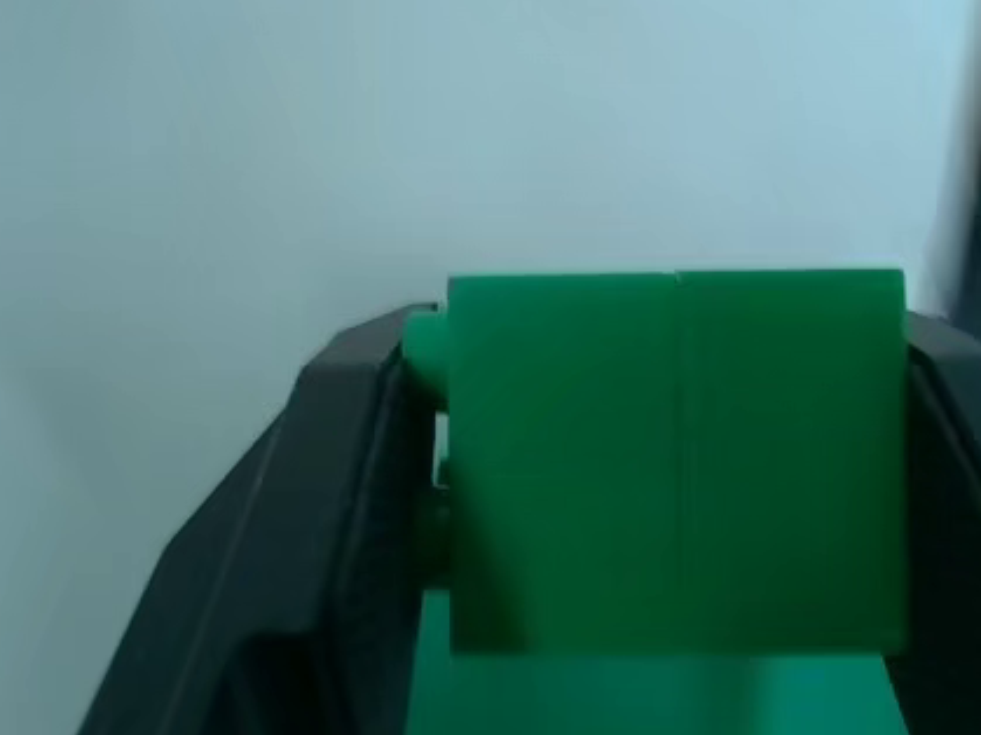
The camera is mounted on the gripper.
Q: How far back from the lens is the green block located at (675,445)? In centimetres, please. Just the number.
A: 7.7
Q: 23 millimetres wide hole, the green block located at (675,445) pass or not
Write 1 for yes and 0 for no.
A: 0
